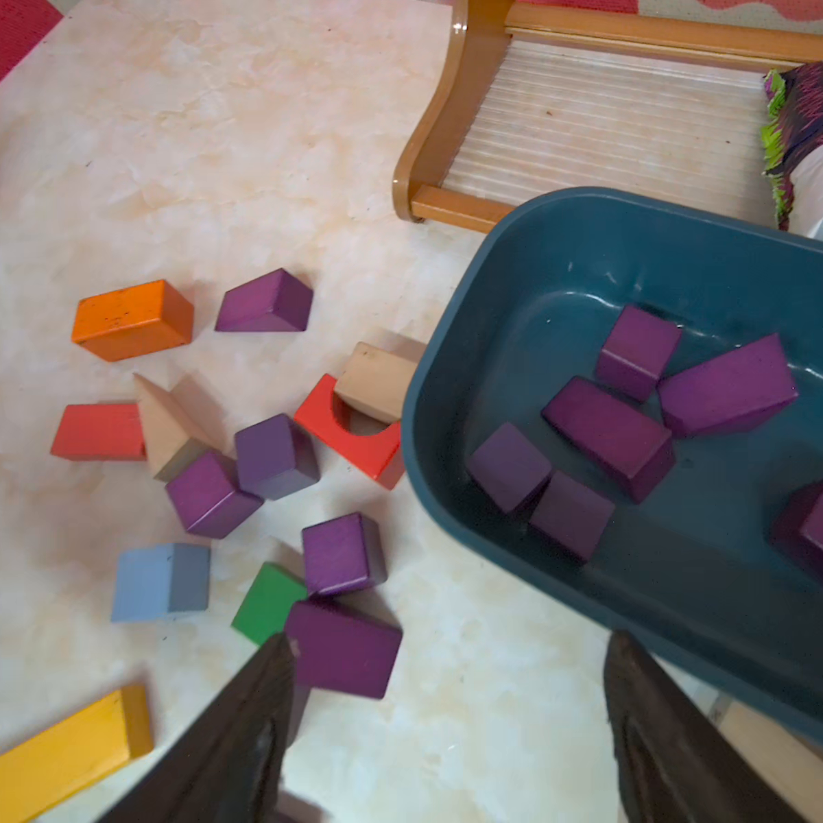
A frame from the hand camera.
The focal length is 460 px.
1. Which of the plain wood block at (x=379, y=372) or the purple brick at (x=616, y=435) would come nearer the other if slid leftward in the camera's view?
the purple brick
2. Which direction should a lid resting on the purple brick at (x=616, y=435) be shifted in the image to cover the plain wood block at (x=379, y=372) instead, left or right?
left
